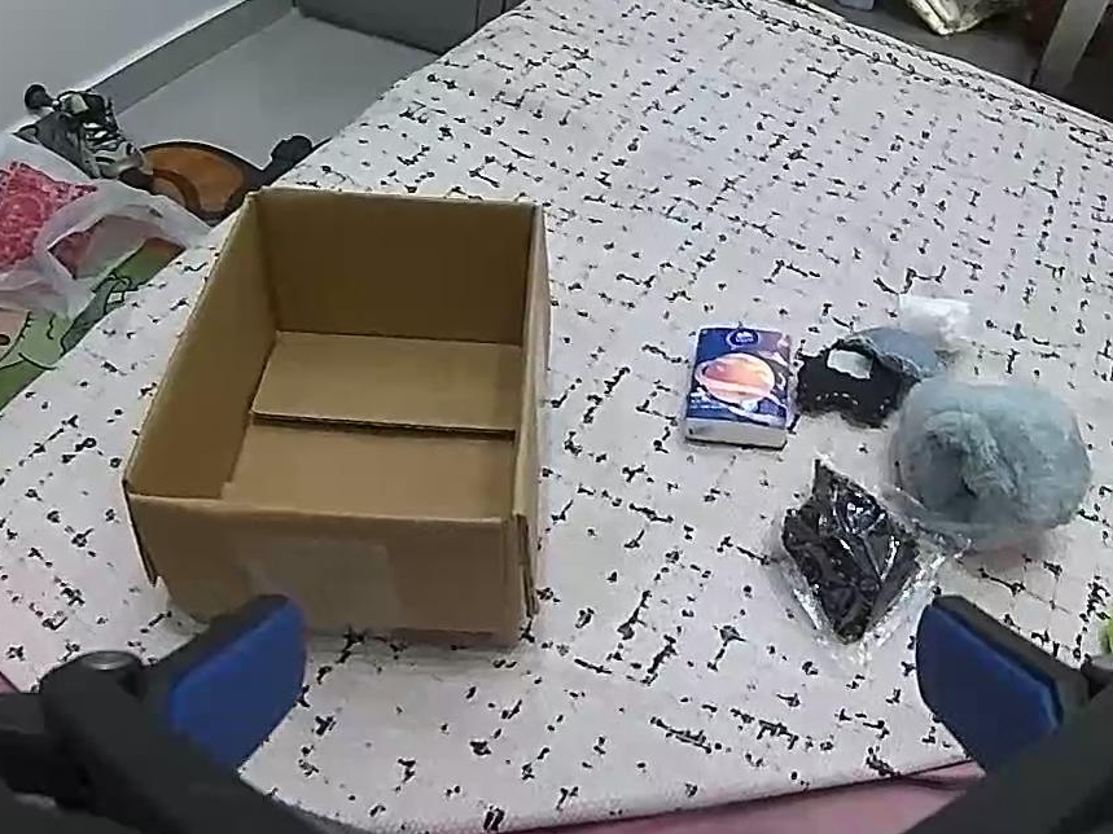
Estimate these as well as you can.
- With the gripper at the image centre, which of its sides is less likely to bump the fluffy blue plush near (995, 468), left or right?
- left
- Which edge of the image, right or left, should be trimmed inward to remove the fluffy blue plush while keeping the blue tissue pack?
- right
